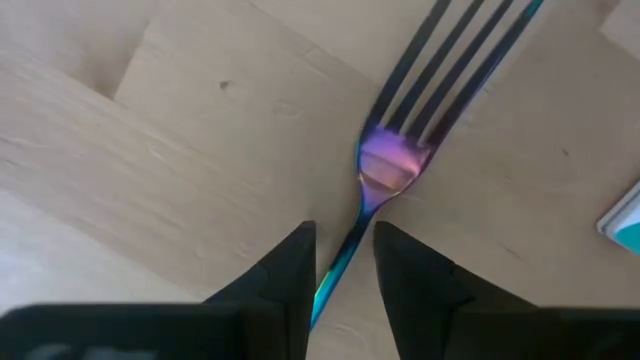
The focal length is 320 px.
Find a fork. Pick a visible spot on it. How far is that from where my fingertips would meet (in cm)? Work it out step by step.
Where the fingertips would meet: pixel (351, 234), depth ≈ 10.9 cm
Fork: pixel (394, 156), depth ≈ 9.3 cm
Forward = object depth - fingertip depth = 9.3 - 10.9 = -1.6 cm
Right of the fingertips ≈ 1.1 cm
Down from the fingertips ≈ -2.5 cm
Straight-line distance = sqrt(forward^2 + right^2 + down^2) = sqrt((-1.6)^2 + 1.1^2 + (-2.5)^2) = 3.2 cm
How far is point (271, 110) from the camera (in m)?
0.09
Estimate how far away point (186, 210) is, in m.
0.10
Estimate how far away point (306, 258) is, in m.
0.07
